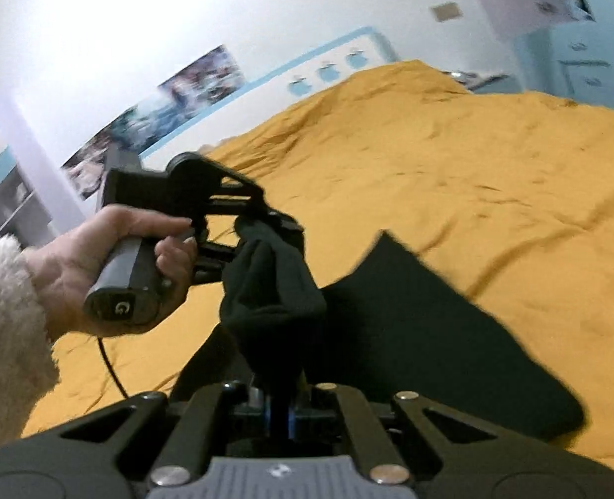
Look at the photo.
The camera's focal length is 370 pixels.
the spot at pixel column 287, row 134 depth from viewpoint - 166.6 cm
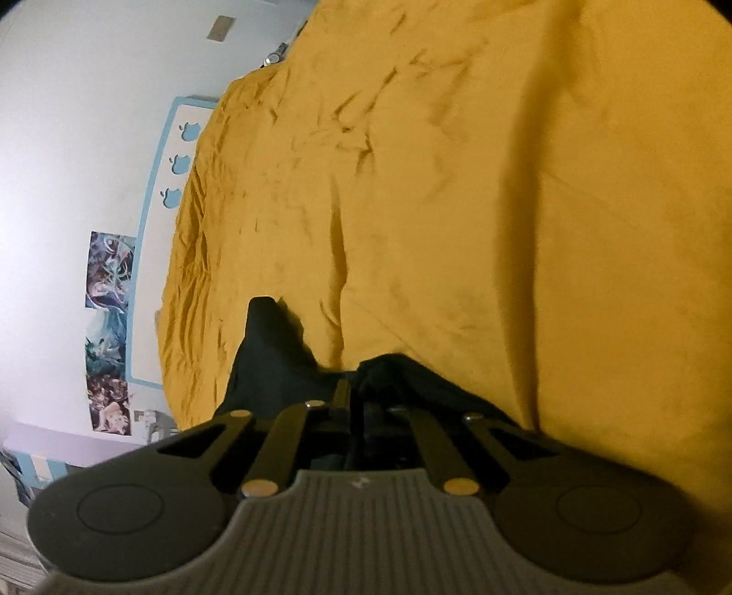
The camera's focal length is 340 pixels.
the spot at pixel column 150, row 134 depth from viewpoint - 130.9 cm
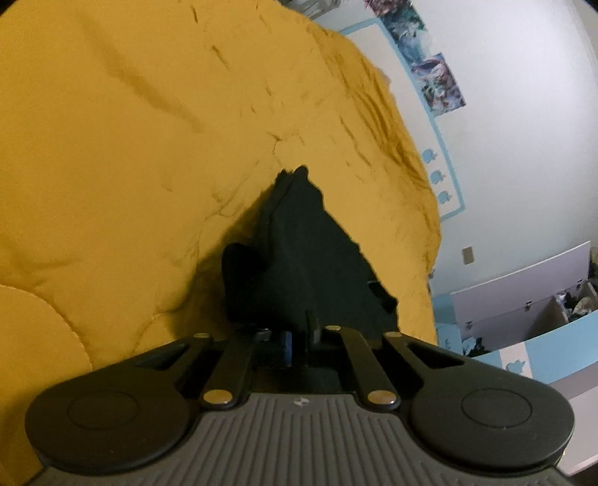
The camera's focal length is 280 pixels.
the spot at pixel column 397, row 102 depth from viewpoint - 166.5 cm
